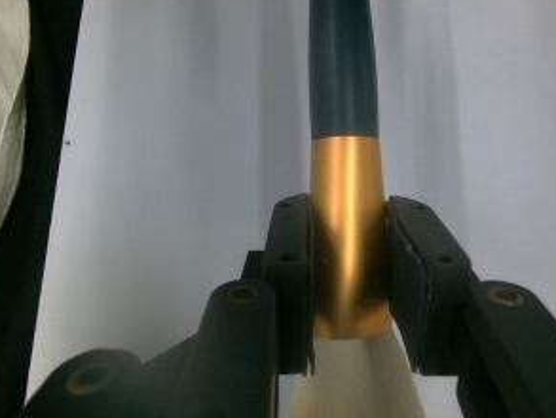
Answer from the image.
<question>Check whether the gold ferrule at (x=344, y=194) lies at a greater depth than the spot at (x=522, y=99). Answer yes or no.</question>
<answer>No</answer>
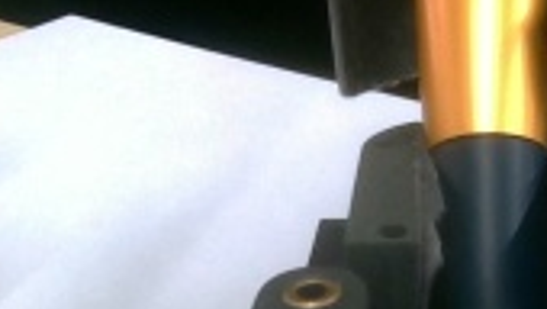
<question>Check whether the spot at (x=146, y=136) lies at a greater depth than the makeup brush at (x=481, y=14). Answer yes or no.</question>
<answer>Yes</answer>
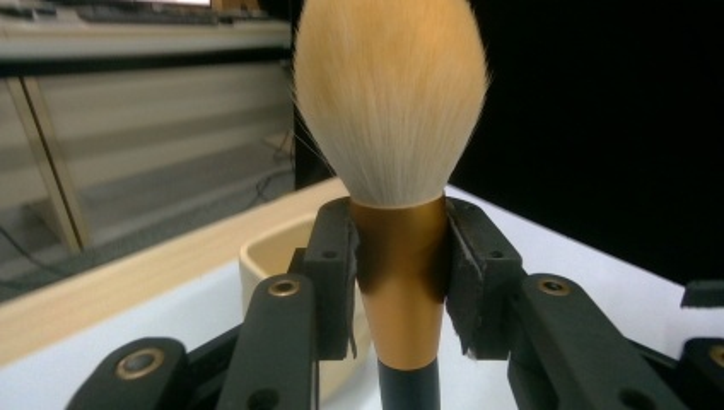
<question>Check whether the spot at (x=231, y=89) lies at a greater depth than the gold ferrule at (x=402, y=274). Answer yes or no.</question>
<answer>Yes</answer>
